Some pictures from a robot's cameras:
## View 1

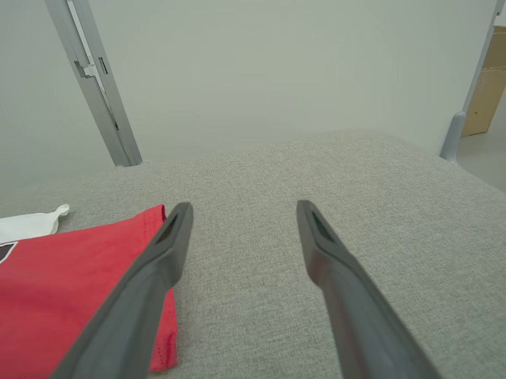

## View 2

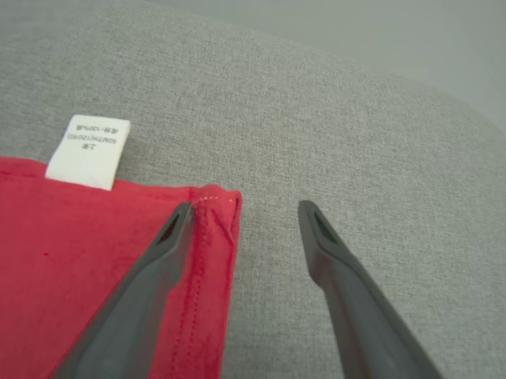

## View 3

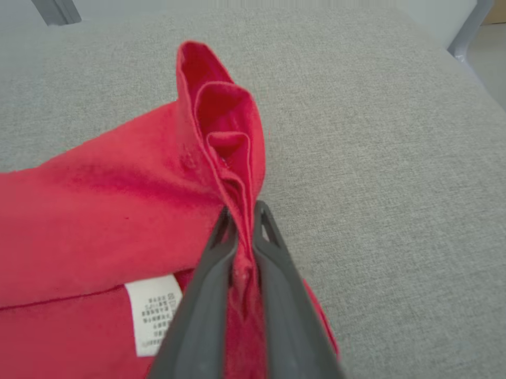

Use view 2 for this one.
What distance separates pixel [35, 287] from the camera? The depth is 3.4 in.
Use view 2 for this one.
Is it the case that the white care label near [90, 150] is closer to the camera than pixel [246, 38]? yes
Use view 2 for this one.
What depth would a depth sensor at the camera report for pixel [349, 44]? About 18.8 in from the camera.
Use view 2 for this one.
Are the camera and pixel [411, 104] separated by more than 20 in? no
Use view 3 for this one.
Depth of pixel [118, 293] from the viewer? The camera is 5.1 in from pixel [118, 293].
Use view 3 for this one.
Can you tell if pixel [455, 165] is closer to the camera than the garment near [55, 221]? no
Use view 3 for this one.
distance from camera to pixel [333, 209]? Close to 6.5 in.
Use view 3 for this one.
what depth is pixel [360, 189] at Approximately 6.8 in.
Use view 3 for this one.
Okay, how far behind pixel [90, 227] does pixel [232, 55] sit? Around 3.9 in deeper.
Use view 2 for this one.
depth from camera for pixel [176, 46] I'd say 6.6 in.
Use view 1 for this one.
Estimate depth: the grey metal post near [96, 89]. The depth is 22.3 in.
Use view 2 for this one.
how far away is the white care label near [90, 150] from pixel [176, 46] I get 4.0 in.
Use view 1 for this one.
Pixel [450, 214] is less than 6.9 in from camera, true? no
